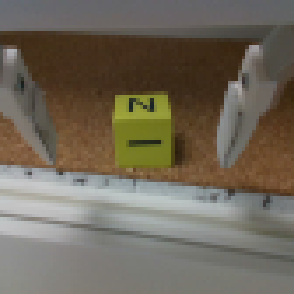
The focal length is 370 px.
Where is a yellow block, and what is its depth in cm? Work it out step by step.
Position in the image: (145, 131)
Edge pixels: (143, 96), (143, 166)
Span in pixels = 166 - 96 = 70 px
Physical span ≈ 4.2 cm
Depth = focal length × physical span / span in pixels = 370 × 4.2 / 70 = 22.2 cm
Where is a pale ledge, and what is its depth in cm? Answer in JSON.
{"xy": [148, 183], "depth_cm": 21.9}
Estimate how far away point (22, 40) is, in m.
0.463
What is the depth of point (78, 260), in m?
0.190
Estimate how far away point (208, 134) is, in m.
0.256
